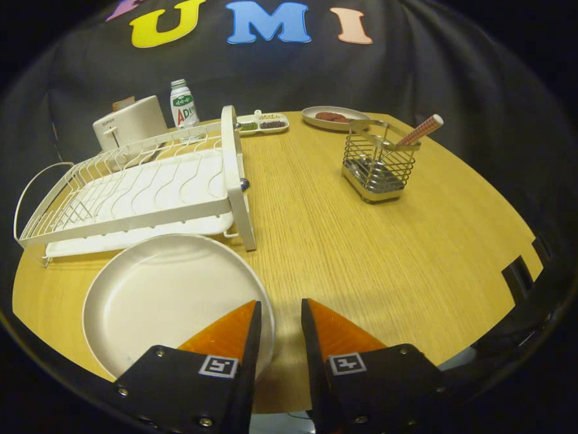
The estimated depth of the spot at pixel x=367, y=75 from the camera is 69cm.
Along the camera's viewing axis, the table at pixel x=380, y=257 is 20cm out.
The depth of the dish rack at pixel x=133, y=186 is 30cm.
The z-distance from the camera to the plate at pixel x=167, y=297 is 16cm.
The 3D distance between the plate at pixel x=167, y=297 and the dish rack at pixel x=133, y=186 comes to 26cm.
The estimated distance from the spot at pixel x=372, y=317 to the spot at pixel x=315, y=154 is 34cm.
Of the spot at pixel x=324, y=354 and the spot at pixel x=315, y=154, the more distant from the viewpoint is the spot at pixel x=315, y=154.
